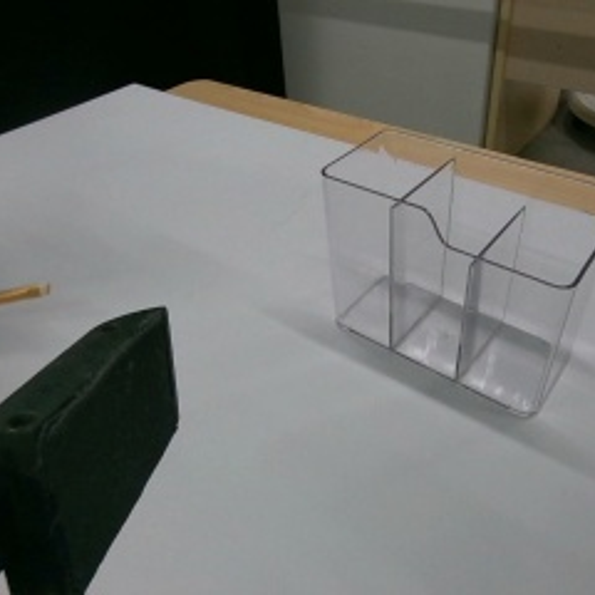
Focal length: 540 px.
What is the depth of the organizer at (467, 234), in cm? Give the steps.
True span ~ 11.5 cm
Opposite edges: (411, 361), (483, 153)
Span in pixels = sqrt((483 - 411)**2 + (361 - 153)**2) = 220 px
Distance = focal length * true span / span in pixels = 540 * 11.5 / 220 = 28.2 cm
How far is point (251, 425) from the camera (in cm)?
27.0
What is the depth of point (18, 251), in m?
0.40
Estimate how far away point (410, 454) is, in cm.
25.4
